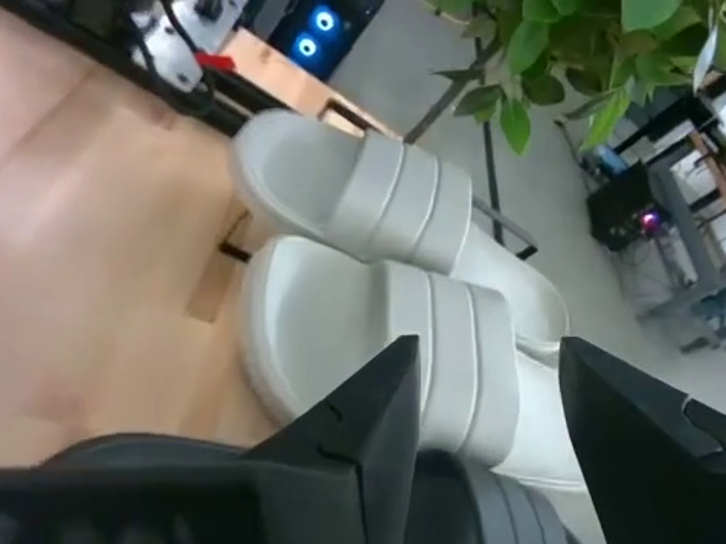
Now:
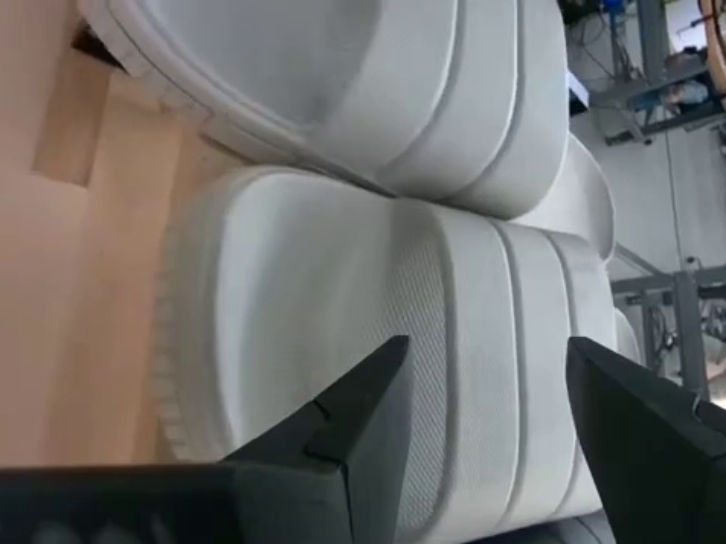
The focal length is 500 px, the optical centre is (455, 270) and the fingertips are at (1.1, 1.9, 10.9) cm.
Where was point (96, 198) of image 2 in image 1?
[216, 331]
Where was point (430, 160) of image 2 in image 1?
[386, 239]
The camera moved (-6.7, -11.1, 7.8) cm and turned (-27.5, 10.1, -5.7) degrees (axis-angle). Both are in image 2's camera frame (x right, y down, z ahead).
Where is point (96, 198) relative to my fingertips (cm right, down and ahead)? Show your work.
Match in image 1: (216, 331)
Lens distortion: small
Without the rotation = (216, 331) rotated by (27.5, -10.1, 5.7) degrees = (78, 40)
Shift in y = 40 - 198 = -158 px
Pixels from centre = 40 - 270 = -230 px
Depth = (focal length * move down - pixels from centre * move ahead) / shift = (500 * (-11.1) - (-230) * 7.8) / (-158) = (-5550 - (-1794)) / (-158) = -3756 / (-158) = 23.8 cm
Right of the camera: about -17.3 cm
Down from the camera: about -3.5 cm
From the fingertips = (right, down, depth) - fingertips = (-17.3, -3.5, 23.8) - (1.1, 1.9, 10.9) = (-18.4, -5.4, 12.9) cm
Between the fingers? no
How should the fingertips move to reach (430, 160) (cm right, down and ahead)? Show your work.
Match in image 1: (386, 239)
Lens distortion: small
Without the rotation = (386, 239) rotated by (27.5, -10.1, 5.7) degrees = (289, -54)
Shift in y = -54 - 160 = -214 px
Pixels from centre = -54 - 270 = -324 px
Depth = (focal length * move down - pixels from centre * move ahead) / shift = (500 * (-11.1) - (-324) * 7.8) / (-214) = (-5550 - (-2527.2)) / (-214) = -3022.8 / (-214) = 14.1 cm
Right of the camera = (x - centre x) * depth / focal length = (430 - 455) * 14.1 / 500 = -0.7 cm
Down from the camera = (y - centre y) * depth / focal length = (160 - 270) * 14.1 / 500 = -3.1 cm
From the fingertips = (right, down, depth) - fingertips = (-0.7, -3.1, 14.1) - (1.1, 1.9, 10.9) = (-1.8, -5.0, 3.2) cm
Between the fingers? no
